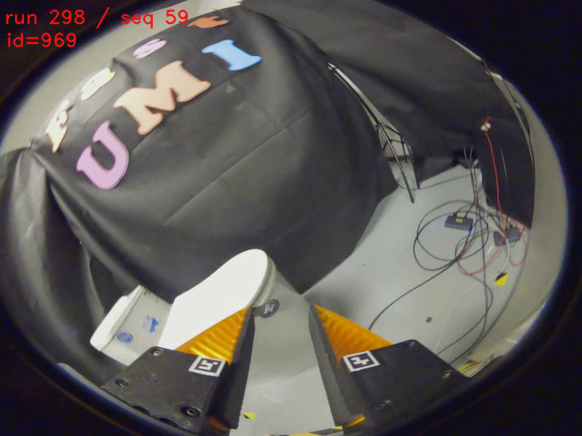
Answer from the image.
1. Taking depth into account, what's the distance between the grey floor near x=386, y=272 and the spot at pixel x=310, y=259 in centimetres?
33.8cm.
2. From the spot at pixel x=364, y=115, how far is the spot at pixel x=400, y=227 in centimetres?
59.1cm.
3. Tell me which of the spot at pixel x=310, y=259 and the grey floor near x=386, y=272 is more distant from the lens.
The spot at pixel x=310, y=259.
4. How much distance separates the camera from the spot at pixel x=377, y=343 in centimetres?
7.7cm.
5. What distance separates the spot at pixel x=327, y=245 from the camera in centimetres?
79.6cm.
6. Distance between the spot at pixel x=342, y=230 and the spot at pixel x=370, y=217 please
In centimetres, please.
16.8cm.
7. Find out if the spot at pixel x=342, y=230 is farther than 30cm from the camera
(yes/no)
Yes.
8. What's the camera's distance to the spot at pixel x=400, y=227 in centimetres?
67.7cm.
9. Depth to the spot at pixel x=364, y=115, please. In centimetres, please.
72.8cm.
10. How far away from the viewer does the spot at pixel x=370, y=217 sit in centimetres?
83.9cm.
